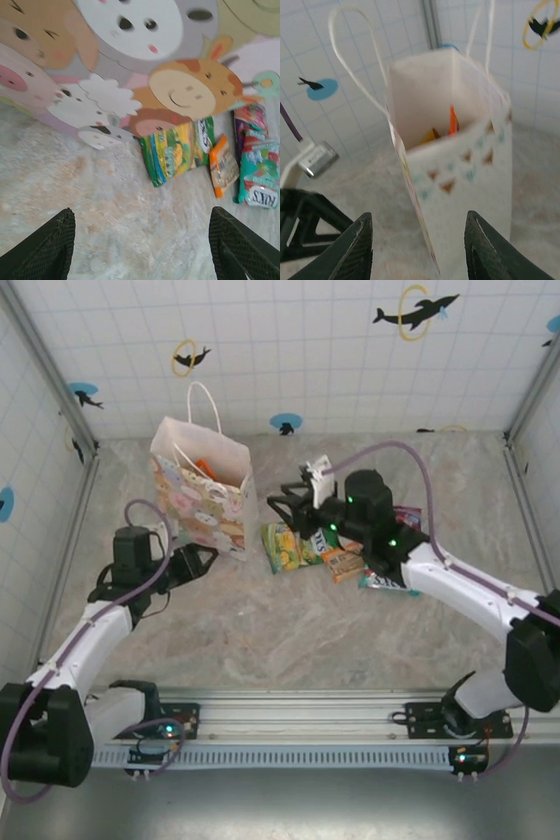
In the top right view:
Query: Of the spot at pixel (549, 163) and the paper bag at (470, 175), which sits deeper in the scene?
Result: The spot at pixel (549, 163)
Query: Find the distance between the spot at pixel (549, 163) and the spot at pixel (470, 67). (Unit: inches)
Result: 12.3 inches
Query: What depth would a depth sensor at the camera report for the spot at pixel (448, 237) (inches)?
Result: 10.0 inches
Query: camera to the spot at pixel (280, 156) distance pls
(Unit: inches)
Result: 23.5 inches
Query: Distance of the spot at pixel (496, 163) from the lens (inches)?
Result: 8.8 inches
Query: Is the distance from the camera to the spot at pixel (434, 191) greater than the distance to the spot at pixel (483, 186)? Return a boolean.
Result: False
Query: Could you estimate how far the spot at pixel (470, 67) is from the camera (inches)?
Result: 11.4 inches
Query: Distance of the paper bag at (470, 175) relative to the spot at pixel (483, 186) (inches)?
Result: 1.2 inches
